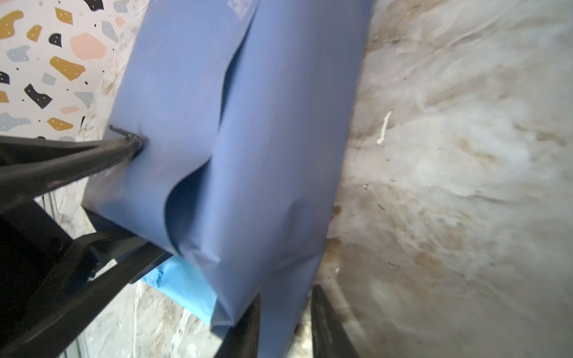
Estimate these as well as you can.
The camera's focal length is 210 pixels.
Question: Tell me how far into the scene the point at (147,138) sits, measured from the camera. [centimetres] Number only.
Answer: 9.9

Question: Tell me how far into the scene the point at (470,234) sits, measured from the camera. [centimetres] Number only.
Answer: 8.8

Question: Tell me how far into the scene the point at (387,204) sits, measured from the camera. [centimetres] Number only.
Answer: 10.7

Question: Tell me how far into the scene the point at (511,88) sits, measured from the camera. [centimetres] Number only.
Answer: 9.2

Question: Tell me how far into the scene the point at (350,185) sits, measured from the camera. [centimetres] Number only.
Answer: 11.9

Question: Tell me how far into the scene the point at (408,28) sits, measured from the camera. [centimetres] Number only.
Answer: 12.1

